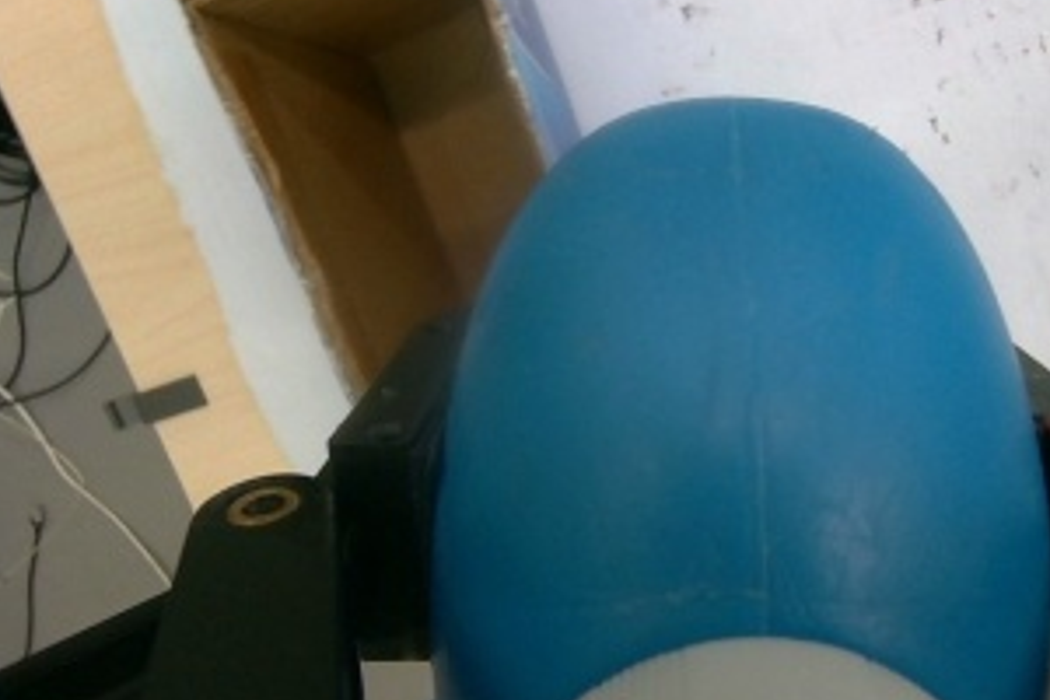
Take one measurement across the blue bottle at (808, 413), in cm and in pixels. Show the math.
Actual size ≈ 5.9 cm
Edge pixels: (449, 413), (1030, 413)
Size in the image = 1030 − 449 = 581 px
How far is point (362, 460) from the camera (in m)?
0.073
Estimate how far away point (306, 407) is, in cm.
45.1
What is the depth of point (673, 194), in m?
0.080
